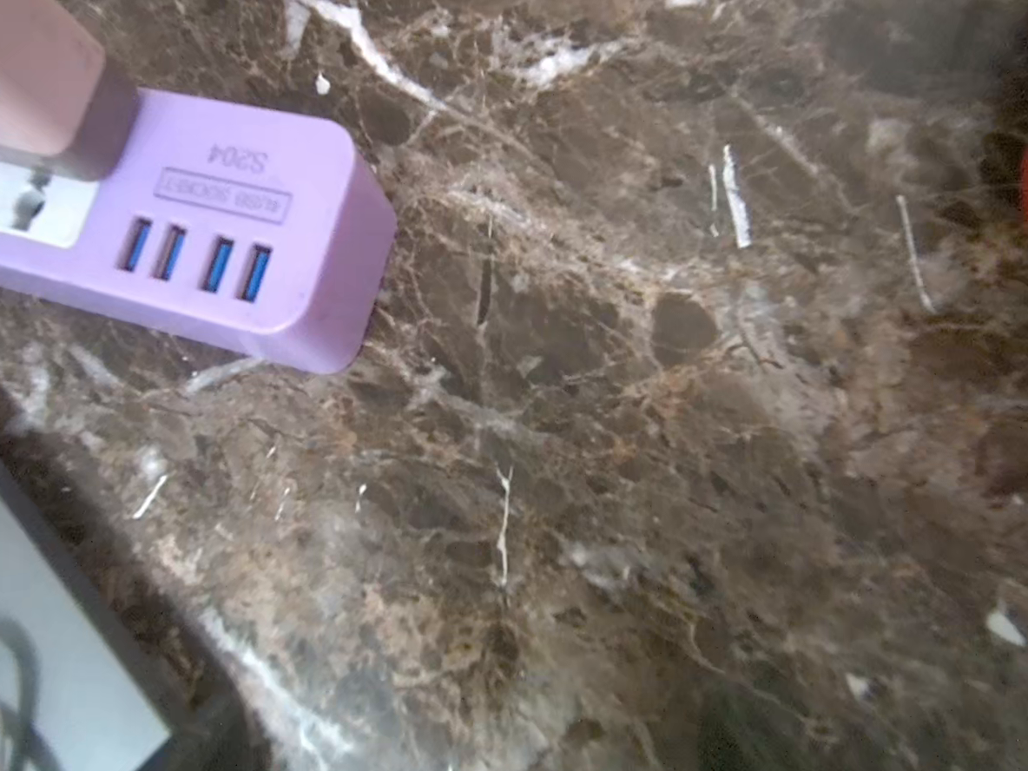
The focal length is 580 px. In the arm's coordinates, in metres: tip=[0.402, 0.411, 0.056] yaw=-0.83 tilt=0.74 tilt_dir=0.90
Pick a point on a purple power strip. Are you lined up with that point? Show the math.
Purple power strip: pixel (201, 236)
Going straight down, the gripper lands at: (500, 680)
Offset right in the picture ≈ -0.063 m
Offset up in the picture ≈ 0.089 m
Picture right, in the arm's axes = (cos(yaw), sin(yaw)) = (cos(-0.83), sin(-0.83)) = (0.675, -0.738)
Picture up, in the arm's axes = (-sin(yaw), cos(yaw)) = (0.738, 0.675)
Move = offset right × picture right + offset up × picture up = -0.063 × (0.675, -0.738) + 0.089 × (0.738, 0.675) = (0.023, 0.107) m
Target = tip + move = (0.402, 0.411) + (0.023, 0.107) = (0.425, 0.518) m
Distance to move = √(0.023² + 0.107²) = 0.109 m
Lined up (within 0.02 m)? 0.109 ≥ 0.02, so no
